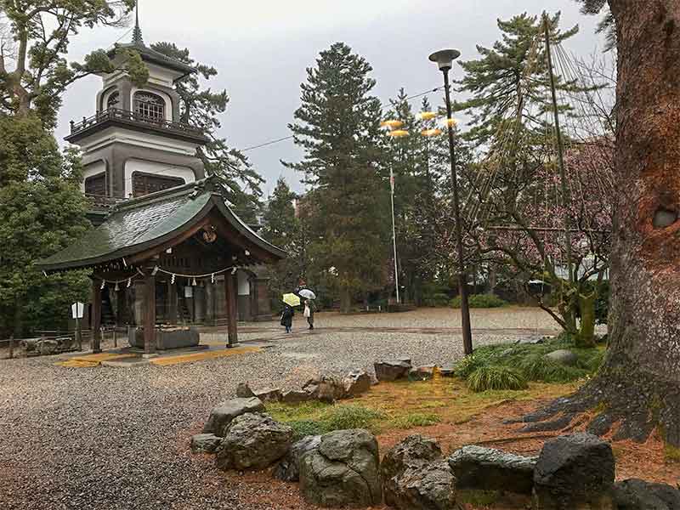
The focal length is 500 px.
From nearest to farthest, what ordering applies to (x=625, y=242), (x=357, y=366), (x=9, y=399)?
(x=625, y=242) < (x=9, y=399) < (x=357, y=366)

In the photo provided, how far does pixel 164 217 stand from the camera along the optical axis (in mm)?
12672

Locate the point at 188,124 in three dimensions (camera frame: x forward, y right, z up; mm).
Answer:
(31297, -9557, 8218)

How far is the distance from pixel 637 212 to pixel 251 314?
23832 mm

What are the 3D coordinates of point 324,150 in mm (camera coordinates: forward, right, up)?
(30156, -954, 6371)

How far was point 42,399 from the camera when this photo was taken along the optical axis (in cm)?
788

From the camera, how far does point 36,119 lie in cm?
1703

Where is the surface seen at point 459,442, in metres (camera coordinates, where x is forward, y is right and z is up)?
(4.53, 1.09, -1.71)

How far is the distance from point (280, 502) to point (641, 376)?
10.9 ft

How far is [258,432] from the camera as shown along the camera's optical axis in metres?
4.42

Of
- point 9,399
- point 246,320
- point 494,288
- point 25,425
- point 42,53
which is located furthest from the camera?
point 494,288

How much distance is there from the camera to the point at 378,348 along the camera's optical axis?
12.8 m

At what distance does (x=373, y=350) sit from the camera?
1249 centimetres

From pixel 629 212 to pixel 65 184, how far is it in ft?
56.6

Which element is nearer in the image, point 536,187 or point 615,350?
point 615,350

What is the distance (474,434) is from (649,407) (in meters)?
1.51

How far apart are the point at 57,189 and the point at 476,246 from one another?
14.5m

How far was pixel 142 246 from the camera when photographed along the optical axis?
11.1 m

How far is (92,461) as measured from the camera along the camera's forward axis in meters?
4.73

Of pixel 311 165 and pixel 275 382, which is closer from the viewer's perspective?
pixel 275 382

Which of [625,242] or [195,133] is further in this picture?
[195,133]

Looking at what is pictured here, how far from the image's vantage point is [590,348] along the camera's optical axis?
820cm

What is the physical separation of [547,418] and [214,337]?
15.1m
